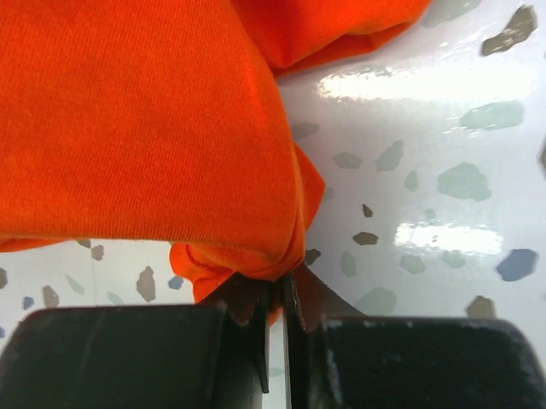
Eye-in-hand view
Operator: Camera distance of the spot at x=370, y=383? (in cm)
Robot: 3.0 cm.
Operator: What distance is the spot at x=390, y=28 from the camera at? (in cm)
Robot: 12.1 cm.
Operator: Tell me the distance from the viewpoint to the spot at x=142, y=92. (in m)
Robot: 0.085 m.
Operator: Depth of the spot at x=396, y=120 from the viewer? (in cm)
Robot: 13.3 cm.
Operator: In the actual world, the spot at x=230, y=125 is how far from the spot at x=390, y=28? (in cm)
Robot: 7.4 cm.
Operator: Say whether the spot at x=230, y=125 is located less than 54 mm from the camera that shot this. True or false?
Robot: False.
